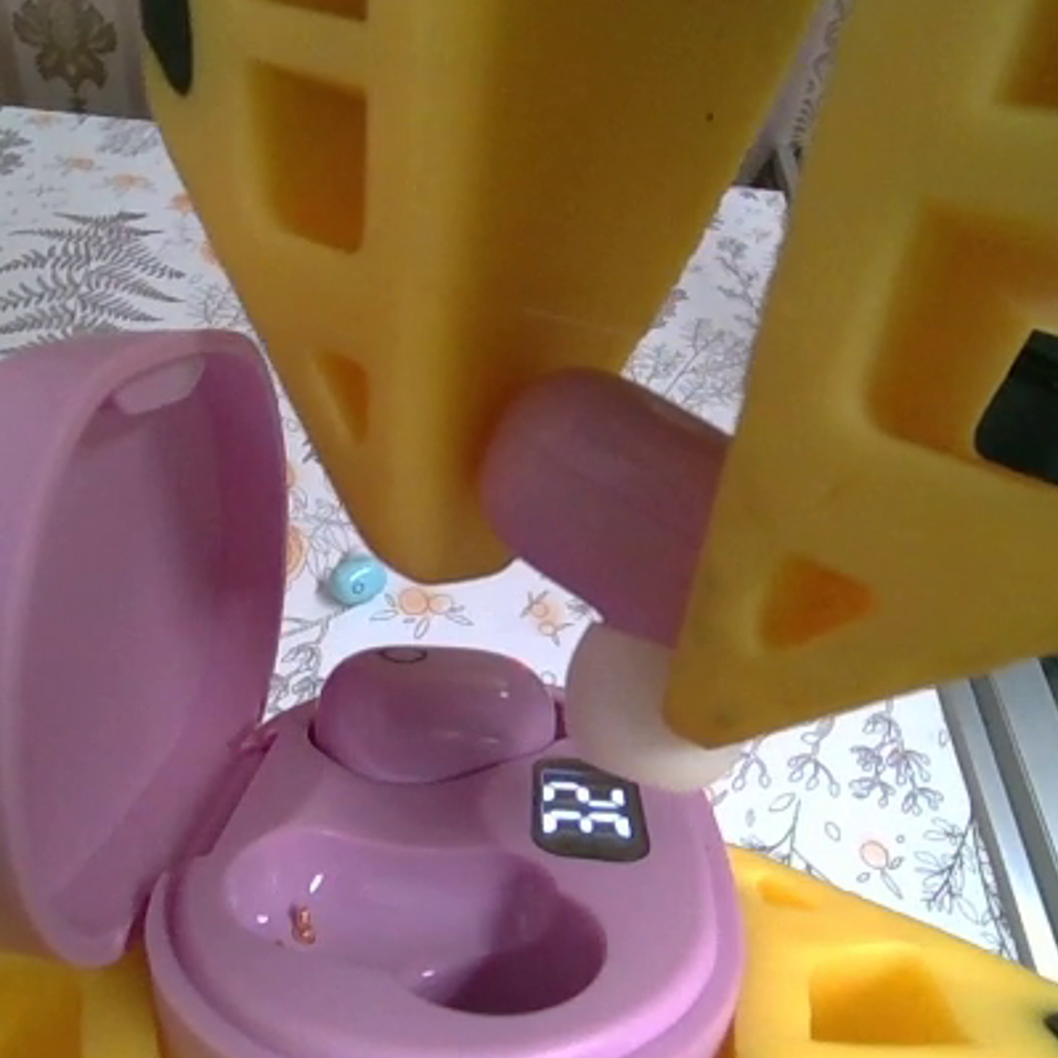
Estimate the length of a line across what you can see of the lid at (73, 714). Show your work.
Real size ≈ 3.6 cm
Endpoints: (65, 958), (86, 340)
Size in pixels = sqrt((86 - 65)^2 + (958 - 340)^2) = 618 px
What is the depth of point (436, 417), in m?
0.066
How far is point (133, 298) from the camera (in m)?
0.503
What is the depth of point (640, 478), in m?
0.061
